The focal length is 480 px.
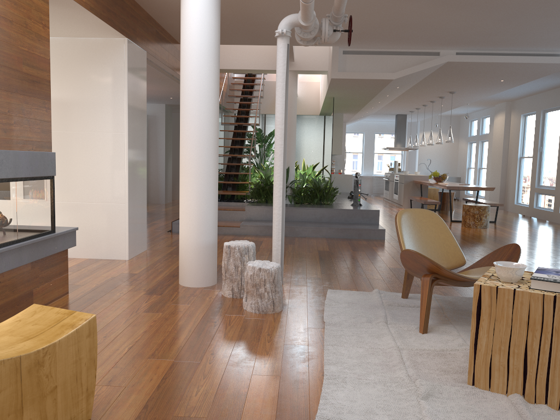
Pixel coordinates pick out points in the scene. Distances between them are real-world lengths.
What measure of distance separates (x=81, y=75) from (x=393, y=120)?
12.4 meters

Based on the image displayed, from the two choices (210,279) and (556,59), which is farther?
(556,59)

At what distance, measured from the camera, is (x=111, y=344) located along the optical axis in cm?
279

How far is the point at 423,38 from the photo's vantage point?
627cm

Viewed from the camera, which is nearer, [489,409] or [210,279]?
[489,409]

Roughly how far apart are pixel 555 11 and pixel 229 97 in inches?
277

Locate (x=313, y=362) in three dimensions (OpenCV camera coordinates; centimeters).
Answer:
(18, 82, 261)

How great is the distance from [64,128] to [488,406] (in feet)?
15.0

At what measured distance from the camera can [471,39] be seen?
623 cm

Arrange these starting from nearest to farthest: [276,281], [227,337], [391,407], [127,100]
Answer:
[391,407]
[227,337]
[276,281]
[127,100]

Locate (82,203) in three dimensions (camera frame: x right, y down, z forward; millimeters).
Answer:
(-2067, -66, 5084)

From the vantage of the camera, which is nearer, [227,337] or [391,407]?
[391,407]

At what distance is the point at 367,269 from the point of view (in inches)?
195

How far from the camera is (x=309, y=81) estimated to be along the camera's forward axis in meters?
12.2

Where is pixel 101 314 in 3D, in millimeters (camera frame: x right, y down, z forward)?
(-1225, 715, 3327)

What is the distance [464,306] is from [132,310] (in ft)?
8.12

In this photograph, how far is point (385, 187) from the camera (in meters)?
14.6

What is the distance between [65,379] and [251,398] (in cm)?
80

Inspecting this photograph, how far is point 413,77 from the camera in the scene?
7.38m

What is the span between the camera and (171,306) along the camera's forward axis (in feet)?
11.6

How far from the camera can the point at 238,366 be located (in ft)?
8.35

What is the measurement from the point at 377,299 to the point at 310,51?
17.3 ft

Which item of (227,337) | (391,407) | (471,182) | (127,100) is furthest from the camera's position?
(471,182)
